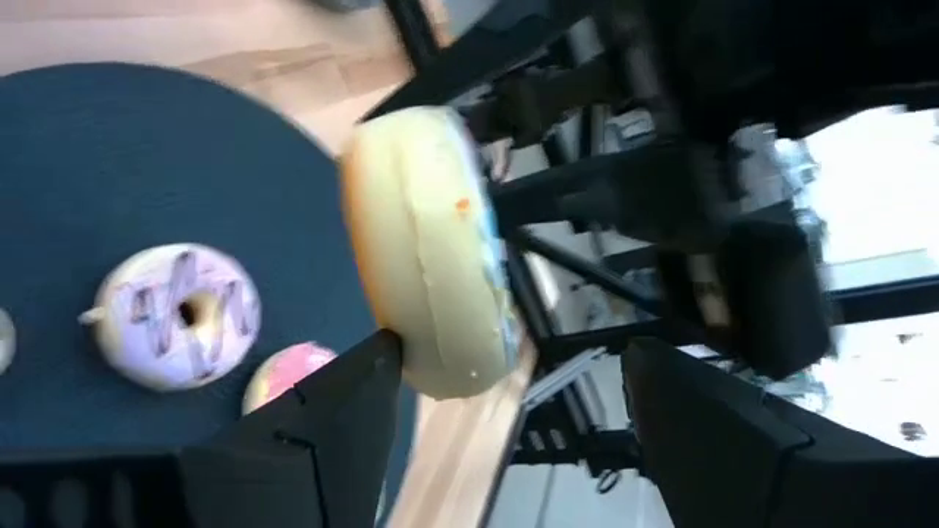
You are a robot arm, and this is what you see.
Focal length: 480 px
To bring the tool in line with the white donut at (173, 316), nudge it left.
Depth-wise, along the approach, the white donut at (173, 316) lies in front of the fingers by 13.6cm.
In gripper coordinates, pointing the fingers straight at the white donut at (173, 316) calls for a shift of 17.4cm left and 5.6cm down.
